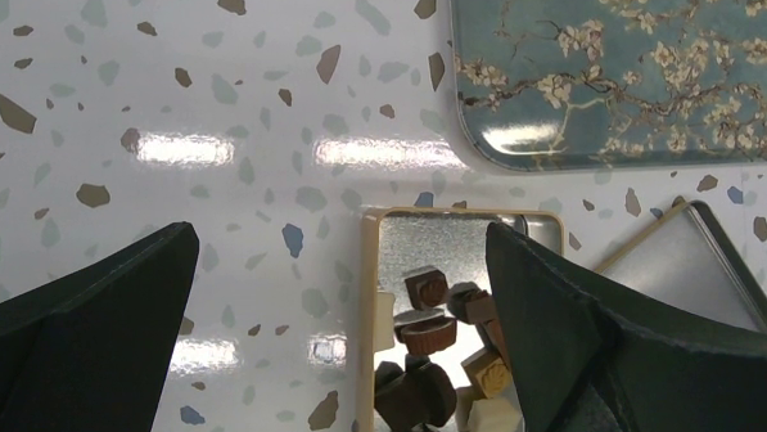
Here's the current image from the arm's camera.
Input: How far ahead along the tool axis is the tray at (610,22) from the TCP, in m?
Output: 0.230 metres
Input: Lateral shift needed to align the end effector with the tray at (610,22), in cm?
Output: right: 18.8 centimetres
